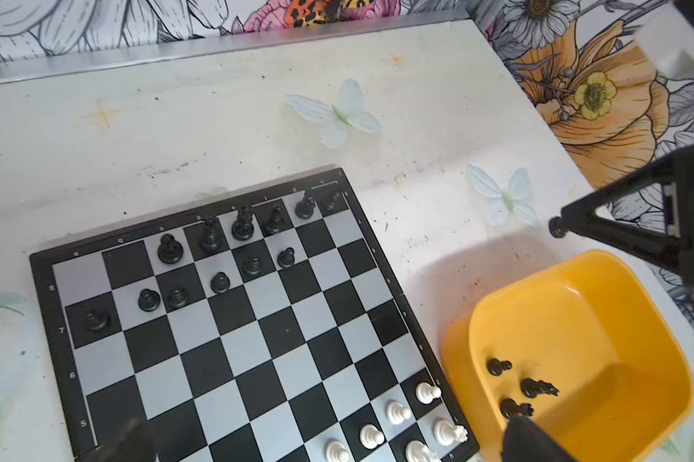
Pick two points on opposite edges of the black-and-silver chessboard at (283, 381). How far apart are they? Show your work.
Real span ≈ 28.6 cm
Edges: (71, 442), (426, 340)
Span in pixels = √((426 - 71)² + (442 - 340)²) = 369 px
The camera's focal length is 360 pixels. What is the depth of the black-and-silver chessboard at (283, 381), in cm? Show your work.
Distance = focal length × real span / span in pixels = 360 × 28.6 / 369 = 27.9 cm
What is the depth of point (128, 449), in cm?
8.3
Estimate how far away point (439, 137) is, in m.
0.48
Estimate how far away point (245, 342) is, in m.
0.30
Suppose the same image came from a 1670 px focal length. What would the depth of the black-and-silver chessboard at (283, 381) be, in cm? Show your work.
Distance = focal length × real span / span in pixels = 1670 × 28.6 / 369 = 129.4 cm
